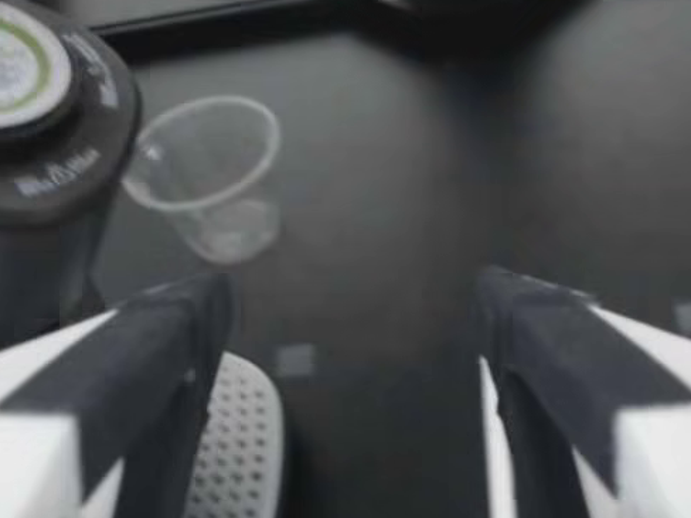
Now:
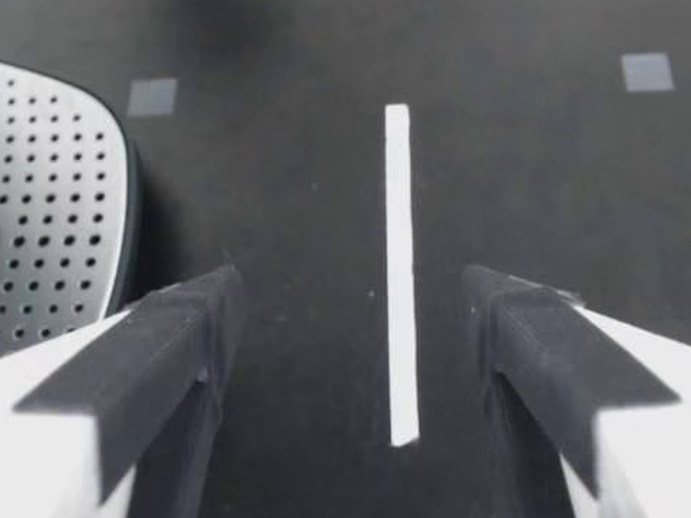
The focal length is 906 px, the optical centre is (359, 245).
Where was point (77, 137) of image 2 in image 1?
[242, 397]
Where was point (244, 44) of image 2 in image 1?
[367, 314]
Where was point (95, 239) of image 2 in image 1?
[257, 477]
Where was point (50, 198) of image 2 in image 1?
[224, 447]
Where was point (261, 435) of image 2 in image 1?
out of view
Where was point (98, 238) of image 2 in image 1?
[259, 476]
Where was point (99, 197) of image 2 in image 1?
[260, 443]
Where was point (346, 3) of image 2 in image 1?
[446, 277]
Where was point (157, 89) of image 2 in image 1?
[299, 355]
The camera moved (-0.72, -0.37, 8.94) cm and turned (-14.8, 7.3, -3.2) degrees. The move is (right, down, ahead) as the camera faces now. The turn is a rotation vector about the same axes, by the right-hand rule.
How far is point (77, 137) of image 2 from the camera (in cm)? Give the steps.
Same point in image 1: (242, 397)
Lens distortion: small
Without the rotation = (242, 397) rotated by (14.8, -7.3, 3.2) degrees = (121, 152)
Shift in x = 121 - 77 = 44 px
Pixels from centre = 121 - 359 = -238 px
Depth = (focal length * move right - pixels from centre * move ahead) / shift = (906 * (-0.72) - (-238) * 8.94) / 44 = (-652.32 - (-2127.72)) / 44 = 1475.4 / 44 = 33.5 cm
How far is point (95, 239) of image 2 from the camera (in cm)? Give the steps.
Same point in image 1: (257, 477)
Lens distortion: small
Without the rotation = (257, 477) rotated by (14.8, -7.3, 3.2) degrees = (136, 231)
Shift in x = 136 - 95 = 41 px
Pixels from centre = 136 - 359 = -223 px
Depth = (focal length * move right - pixels from centre * move ahead) / shift = (906 * (-0.72) - (-223) * 8.94) / 41 = (-652.32 - (-1993.62)) / 41 = 1341.3 / 41 = 32.7 cm
